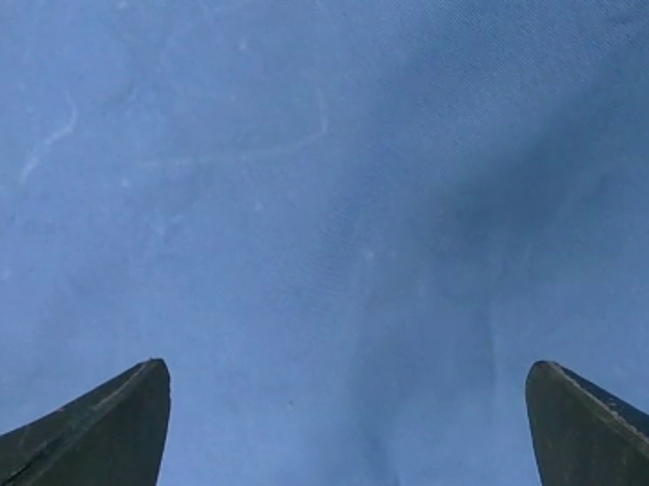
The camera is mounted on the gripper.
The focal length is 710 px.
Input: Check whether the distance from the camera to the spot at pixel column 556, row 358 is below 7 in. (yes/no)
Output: No
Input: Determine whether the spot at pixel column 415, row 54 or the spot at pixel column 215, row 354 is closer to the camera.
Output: spot at pixel column 415, row 54
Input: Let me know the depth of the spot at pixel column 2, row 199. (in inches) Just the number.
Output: 10.5
